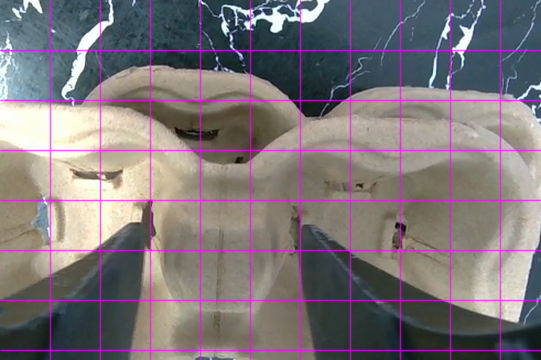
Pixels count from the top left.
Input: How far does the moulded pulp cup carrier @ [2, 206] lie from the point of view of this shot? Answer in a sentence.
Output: The estimated depth of the moulded pulp cup carrier @ [2, 206] from the camera is 16.3 cm.
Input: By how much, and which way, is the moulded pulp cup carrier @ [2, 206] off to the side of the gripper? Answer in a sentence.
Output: For the fingers to line up with the moulded pulp cup carrier @ [2, 206], the hand should shift 8.3 cm to the left.
